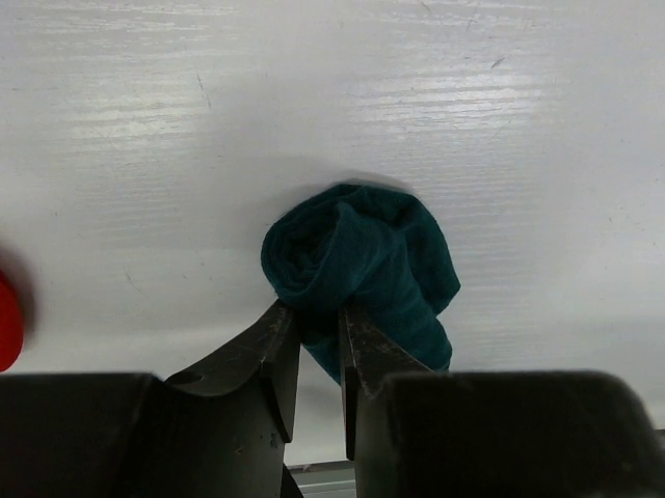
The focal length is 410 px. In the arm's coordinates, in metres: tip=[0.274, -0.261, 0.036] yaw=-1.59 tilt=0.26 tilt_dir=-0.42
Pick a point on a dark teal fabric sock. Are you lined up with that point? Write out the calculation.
Dark teal fabric sock: at (366, 244)
Where the gripper would land: (319, 299)
Offset right in the image ≈ 0.018 m
Offset up in the image ≈ 0.020 m
Image right, in the arm's axes = (cos(yaw), sin(yaw)) = (cos(-1.59), sin(-1.59)) = (-0.019, -1.000)
Image up, in the arm's axes = (-sin(yaw), cos(yaw)) = (1.000, -0.019)
Move = offset right · image right + offset up · image up = 0.018 · (-0.019, -1.000) + 0.020 · (1.000, -0.019) = (0.020, -0.018) m
Target = tip + move = (0.274, -0.261) + (0.020, -0.018) = (0.294, -0.279) m
Distance to move = √(0.020² + (-0.018)²) = 0.027 m
Lined up (within 0.02 m)? 0.027 ≥ 0.02, so no
